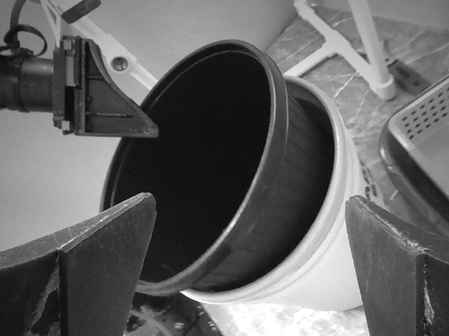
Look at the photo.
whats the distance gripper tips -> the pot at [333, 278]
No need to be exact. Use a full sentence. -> The gap from the gripper tips to the pot at [333, 278] is around 22 cm.
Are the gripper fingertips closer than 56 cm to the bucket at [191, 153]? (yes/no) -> yes
